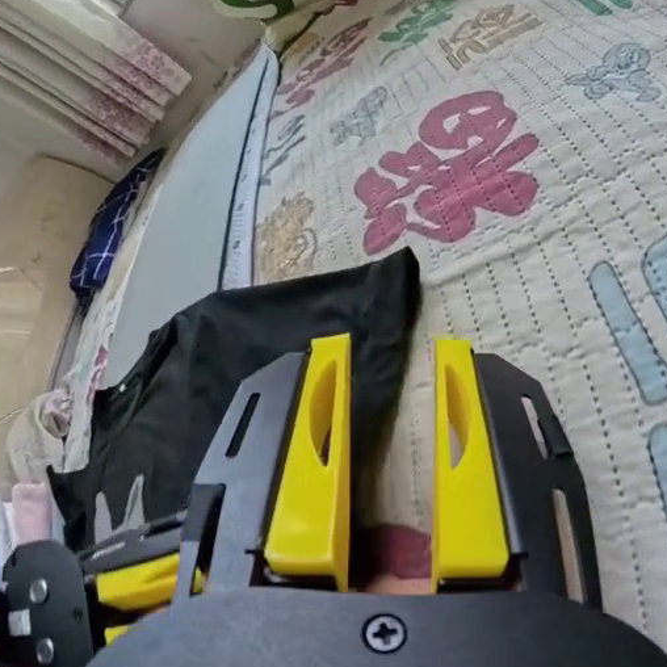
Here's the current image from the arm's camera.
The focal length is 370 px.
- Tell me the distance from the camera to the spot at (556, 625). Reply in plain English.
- The camera is separated from the spot at (556, 625) by 3.7 cm.
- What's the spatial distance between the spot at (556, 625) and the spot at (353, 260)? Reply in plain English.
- The distance from the spot at (556, 625) to the spot at (353, 260) is 31.1 cm.
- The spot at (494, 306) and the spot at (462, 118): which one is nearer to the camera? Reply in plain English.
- Checking the spot at (494, 306) against the spot at (462, 118), the one with less depth is the spot at (494, 306).
